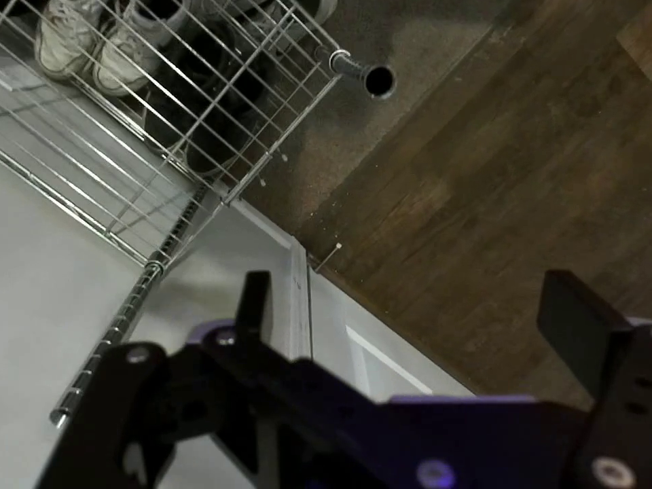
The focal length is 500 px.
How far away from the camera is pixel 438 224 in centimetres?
139.2

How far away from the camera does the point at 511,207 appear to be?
1.386 m

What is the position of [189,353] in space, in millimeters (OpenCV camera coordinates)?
(-32, 26, 117)

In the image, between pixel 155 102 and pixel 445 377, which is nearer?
pixel 155 102

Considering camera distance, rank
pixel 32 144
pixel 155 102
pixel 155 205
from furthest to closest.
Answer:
1. pixel 155 102
2. pixel 155 205
3. pixel 32 144

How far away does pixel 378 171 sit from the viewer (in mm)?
1325

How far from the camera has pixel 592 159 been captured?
1347 millimetres

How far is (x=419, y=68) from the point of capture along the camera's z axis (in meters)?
1.233

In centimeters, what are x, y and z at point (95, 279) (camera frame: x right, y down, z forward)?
(-29.9, 4.5, 64.0)

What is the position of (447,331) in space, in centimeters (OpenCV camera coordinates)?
(36.8, 26.4, 152.2)

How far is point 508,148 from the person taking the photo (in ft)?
4.341

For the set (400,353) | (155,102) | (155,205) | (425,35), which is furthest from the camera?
(400,353)

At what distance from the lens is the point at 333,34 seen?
1.192 meters

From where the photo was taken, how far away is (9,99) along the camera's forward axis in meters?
0.836

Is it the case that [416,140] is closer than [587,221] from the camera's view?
Yes

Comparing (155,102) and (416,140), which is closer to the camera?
(155,102)

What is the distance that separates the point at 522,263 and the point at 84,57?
1225mm

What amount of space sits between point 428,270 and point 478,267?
14.6cm

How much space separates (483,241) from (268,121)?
71.2cm

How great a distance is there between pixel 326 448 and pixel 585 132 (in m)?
1.449

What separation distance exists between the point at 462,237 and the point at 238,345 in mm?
1359

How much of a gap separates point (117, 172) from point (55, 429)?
0.569 metres

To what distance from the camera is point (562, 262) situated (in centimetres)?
145.8
